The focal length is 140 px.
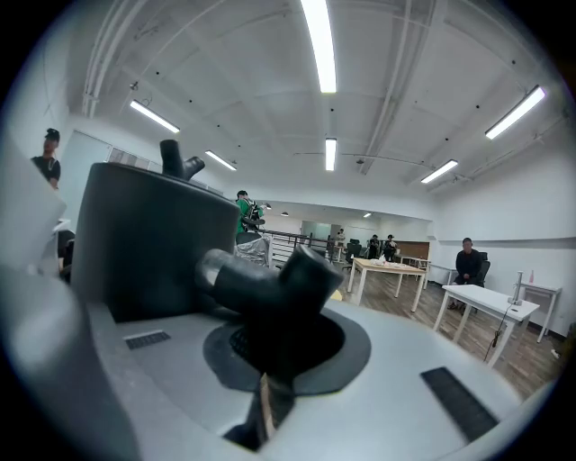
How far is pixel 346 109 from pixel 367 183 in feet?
9.474

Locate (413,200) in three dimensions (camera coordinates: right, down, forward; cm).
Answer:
(459.5, -98.8, 391.0)

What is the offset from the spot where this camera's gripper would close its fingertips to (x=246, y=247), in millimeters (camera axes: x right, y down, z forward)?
(-543, 204, 1573)

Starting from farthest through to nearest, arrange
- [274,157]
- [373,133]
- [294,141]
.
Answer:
[274,157] → [294,141] → [373,133]

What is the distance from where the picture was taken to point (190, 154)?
4.101 meters

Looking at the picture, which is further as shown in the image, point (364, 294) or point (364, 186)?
point (364, 186)

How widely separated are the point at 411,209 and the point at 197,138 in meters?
8.132

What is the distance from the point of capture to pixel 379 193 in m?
4.288

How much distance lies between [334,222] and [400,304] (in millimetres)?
4382

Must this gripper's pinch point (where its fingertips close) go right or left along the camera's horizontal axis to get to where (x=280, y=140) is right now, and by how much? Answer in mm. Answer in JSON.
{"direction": "left", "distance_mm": 261}

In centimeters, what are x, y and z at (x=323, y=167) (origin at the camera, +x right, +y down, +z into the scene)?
(129.1, -221.9, 475.6)

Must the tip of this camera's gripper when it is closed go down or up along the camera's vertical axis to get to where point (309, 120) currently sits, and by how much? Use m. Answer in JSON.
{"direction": "up", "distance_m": 2.650}

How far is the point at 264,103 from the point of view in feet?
7.971

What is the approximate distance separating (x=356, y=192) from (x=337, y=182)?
0.775 m

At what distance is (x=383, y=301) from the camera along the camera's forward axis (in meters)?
2.343

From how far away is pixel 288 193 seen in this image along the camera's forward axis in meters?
5.139

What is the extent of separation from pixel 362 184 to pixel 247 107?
14.252 feet

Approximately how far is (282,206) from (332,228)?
264.2 cm

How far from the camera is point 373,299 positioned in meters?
2.446

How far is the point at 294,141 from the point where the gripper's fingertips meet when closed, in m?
4.467

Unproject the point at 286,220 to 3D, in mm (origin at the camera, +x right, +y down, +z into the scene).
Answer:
(-118, -340, 6575)

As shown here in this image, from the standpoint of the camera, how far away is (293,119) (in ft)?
9.290

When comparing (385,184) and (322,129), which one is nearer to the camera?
(322,129)

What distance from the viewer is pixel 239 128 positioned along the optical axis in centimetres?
336.8

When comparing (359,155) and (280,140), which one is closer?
(359,155)

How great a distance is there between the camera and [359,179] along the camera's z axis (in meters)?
4.475

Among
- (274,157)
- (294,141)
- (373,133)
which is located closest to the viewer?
(373,133)
